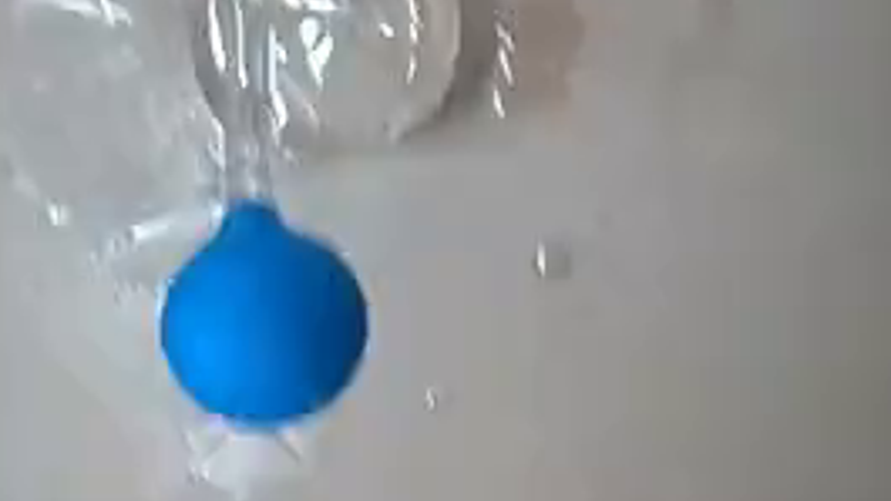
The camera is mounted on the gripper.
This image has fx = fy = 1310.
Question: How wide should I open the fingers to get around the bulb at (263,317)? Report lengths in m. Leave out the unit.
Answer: 0.033

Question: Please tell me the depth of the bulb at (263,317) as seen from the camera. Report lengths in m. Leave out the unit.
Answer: 0.205

